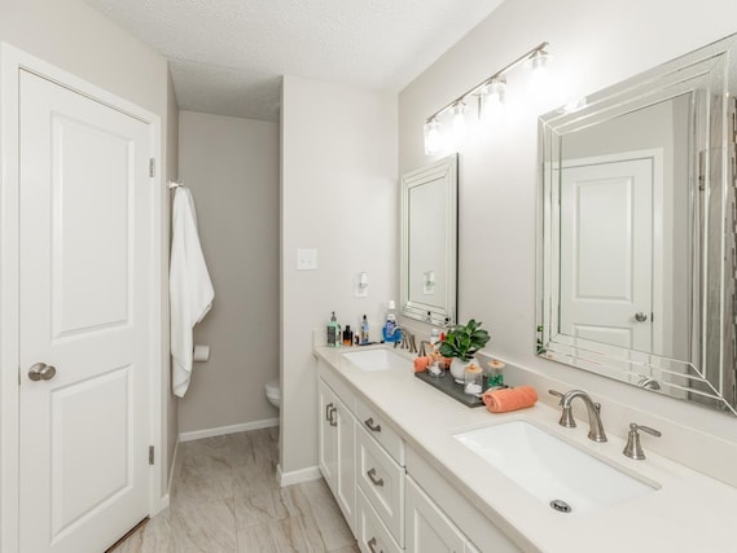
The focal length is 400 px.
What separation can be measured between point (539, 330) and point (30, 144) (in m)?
2.00

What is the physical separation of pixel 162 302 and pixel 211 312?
89 centimetres

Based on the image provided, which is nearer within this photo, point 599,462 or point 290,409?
point 599,462

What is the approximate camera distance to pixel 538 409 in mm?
1375

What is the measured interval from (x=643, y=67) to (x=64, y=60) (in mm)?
2064

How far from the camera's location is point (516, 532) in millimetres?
787

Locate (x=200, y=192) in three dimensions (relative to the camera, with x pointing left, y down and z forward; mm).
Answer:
(1227, -616, 2955)

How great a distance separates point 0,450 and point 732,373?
226cm

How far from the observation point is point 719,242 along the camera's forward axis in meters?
0.94

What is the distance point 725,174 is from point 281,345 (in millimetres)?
2060

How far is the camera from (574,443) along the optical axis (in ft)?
3.70

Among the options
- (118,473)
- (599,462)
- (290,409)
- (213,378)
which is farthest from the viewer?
(213,378)

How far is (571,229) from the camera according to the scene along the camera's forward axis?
4.32 feet

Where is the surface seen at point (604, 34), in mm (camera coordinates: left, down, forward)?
(-730, -750, 1206)

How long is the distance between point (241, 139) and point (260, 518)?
253 cm

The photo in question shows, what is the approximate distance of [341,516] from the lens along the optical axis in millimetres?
2080

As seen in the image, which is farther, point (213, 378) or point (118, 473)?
point (213, 378)

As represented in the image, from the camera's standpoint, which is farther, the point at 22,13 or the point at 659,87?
the point at 22,13

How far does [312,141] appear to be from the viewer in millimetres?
2345

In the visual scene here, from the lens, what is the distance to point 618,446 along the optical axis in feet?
3.62

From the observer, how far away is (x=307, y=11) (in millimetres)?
1717

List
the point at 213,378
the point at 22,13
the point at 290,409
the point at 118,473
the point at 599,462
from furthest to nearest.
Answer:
1. the point at 213,378
2. the point at 290,409
3. the point at 118,473
4. the point at 22,13
5. the point at 599,462

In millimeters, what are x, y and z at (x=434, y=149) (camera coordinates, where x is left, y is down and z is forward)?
(-333, -637, 1987)
